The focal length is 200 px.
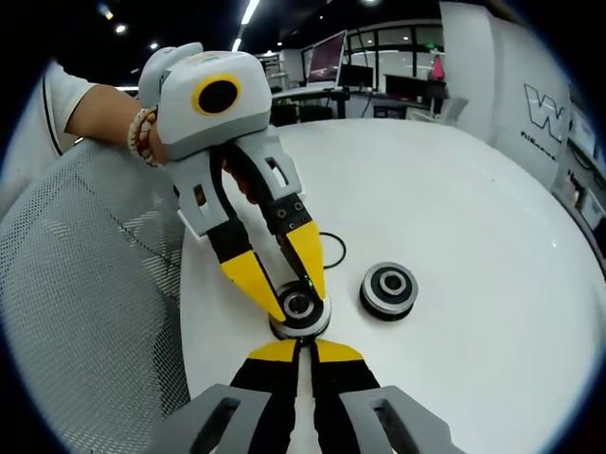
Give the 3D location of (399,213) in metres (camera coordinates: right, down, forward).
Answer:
(0.109, -0.033, 0.218)

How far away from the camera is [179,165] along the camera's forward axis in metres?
0.108

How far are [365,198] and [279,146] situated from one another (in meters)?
0.143

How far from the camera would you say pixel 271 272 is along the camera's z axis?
0.169m

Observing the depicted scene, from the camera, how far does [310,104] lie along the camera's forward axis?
2135 millimetres

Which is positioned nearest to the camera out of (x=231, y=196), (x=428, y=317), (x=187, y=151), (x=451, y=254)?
(x=187, y=151)

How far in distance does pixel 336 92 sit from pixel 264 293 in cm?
69.9

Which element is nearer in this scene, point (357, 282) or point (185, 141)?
point (185, 141)

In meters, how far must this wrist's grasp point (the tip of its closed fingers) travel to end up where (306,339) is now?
0.009

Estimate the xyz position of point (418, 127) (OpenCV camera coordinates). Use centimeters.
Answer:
(41.8, -42.7, 57.8)

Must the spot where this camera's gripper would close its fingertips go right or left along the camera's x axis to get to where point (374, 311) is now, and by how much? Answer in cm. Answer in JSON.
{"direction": "right", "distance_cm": 4.4}

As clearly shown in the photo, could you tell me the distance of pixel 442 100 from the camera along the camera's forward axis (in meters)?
1.491

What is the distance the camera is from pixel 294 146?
389 mm

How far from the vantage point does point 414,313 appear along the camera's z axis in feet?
0.436

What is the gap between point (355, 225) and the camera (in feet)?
0.674

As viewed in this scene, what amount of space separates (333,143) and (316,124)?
0.203 m

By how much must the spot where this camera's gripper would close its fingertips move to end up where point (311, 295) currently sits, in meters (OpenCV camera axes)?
(0.000, -0.026, 0.004)

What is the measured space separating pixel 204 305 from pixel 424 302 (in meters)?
0.181

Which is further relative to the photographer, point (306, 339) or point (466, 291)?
point (466, 291)

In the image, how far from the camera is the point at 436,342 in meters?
0.113

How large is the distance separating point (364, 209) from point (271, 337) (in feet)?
0.552

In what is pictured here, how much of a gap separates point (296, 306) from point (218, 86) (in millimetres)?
144

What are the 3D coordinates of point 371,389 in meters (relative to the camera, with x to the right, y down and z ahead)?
(0.024, 0.055, 0.057)

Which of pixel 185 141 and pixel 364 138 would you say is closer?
pixel 185 141

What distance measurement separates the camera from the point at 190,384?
0.323ft

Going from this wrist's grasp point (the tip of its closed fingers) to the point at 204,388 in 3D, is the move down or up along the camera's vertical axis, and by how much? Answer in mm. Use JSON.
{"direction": "down", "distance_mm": 40}

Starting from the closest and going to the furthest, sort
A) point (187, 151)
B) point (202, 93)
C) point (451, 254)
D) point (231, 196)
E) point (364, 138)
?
point (202, 93)
point (187, 151)
point (451, 254)
point (231, 196)
point (364, 138)
